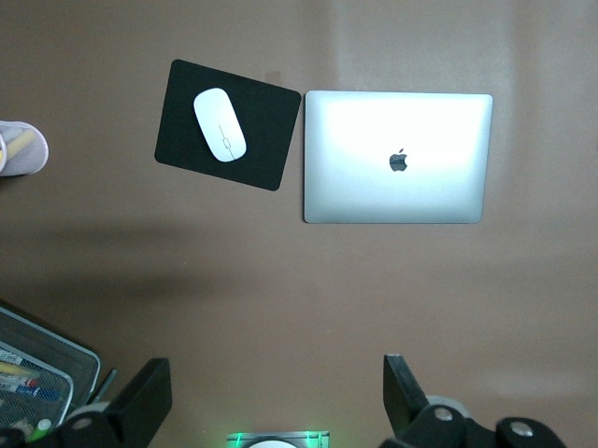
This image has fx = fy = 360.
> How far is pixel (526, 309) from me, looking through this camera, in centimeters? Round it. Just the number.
66
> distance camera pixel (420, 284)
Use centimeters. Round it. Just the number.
64
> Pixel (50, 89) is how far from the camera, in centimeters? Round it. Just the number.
55
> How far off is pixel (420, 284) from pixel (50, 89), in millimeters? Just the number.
681
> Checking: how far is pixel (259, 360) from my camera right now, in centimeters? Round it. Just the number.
66
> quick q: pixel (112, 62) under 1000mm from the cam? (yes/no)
Yes
